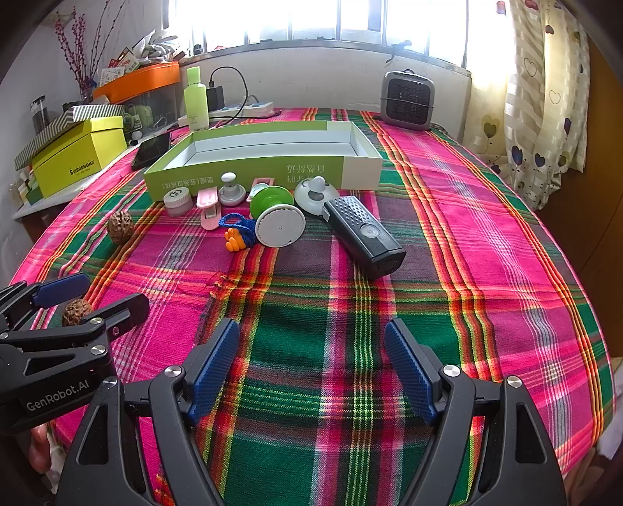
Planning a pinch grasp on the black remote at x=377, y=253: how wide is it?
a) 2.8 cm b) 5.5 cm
a) 2.8 cm
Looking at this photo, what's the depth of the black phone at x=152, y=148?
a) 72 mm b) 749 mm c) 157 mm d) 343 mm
d) 343 mm
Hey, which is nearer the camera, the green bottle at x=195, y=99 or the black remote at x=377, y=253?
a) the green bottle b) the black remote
b) the black remote
